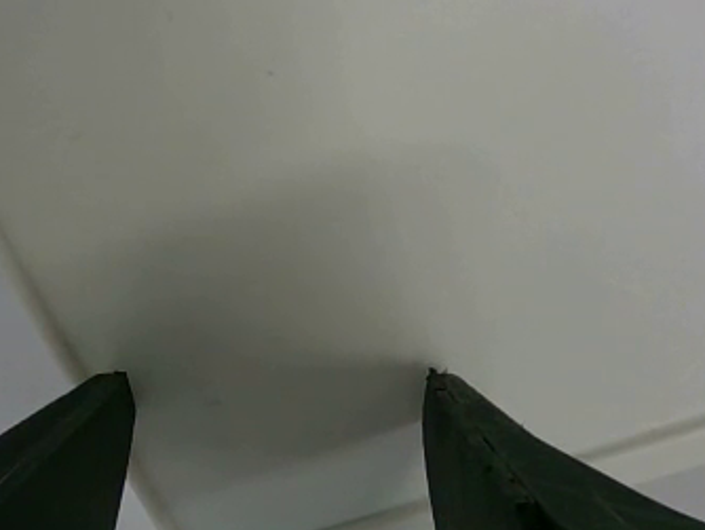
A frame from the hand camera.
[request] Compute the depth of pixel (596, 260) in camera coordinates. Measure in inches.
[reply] Roughly 5.6 inches.
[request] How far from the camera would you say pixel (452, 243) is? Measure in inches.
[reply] Roughly 5.4 inches.
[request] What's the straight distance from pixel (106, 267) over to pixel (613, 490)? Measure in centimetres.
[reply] Roughly 8.6 centimetres.
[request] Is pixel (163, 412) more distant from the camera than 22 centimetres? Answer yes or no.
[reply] No.
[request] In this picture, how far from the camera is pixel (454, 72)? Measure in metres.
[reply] Roughly 0.126 metres.
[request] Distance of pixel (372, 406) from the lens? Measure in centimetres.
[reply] Roughly 15.1 centimetres.
